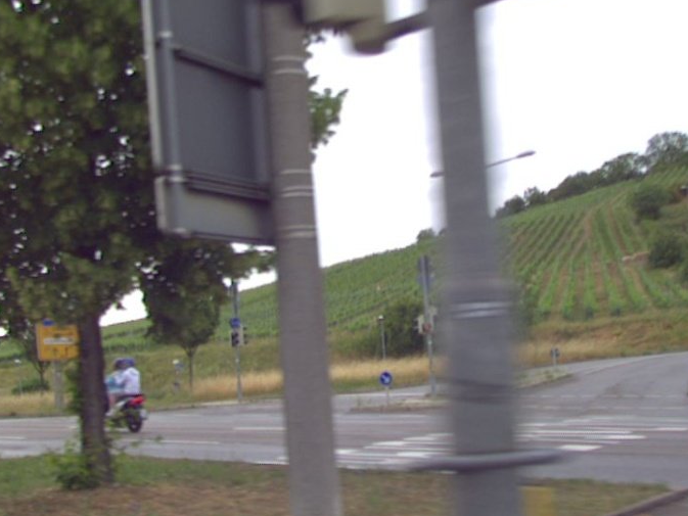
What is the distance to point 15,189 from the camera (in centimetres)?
1115

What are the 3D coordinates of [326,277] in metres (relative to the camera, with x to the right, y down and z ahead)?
(-0.14, 0.15, 7.92)

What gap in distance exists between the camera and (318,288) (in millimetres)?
7795

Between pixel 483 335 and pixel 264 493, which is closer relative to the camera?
pixel 483 335

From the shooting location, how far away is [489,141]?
237 centimetres

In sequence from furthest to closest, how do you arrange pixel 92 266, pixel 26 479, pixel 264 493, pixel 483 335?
pixel 26 479 → pixel 264 493 → pixel 92 266 → pixel 483 335

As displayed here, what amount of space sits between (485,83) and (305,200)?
548 centimetres

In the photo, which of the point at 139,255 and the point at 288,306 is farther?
the point at 139,255

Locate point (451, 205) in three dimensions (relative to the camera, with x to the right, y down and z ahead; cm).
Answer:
(25, -12, 246)

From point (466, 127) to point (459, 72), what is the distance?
127 millimetres

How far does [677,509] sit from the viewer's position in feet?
27.6

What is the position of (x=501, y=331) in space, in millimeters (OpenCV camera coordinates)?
(352, 161, 2292)

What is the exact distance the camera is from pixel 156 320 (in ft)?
33.7

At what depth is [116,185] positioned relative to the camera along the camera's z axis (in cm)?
996

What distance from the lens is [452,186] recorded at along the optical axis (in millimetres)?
2450

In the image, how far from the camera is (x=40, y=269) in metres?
10.7

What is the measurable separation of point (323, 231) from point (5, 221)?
410 cm

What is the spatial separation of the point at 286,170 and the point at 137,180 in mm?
2946

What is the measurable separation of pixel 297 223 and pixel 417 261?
87.3 ft

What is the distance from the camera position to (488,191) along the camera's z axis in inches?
93.4

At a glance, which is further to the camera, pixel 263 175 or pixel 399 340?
pixel 399 340

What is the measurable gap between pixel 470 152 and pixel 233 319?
37579 mm

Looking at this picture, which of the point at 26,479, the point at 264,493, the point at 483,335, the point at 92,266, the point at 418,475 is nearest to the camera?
the point at 483,335
